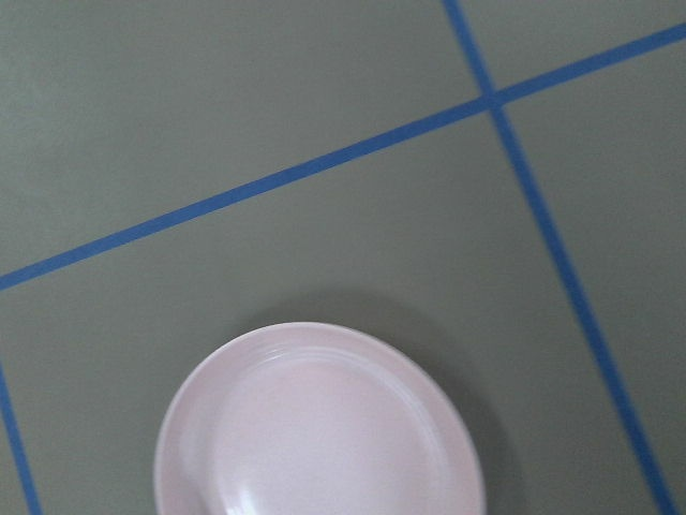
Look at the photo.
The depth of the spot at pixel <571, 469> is 30.5 centimetres.
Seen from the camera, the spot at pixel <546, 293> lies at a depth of 31.3 centimetres.
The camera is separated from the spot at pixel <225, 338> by 34.5 centimetres.
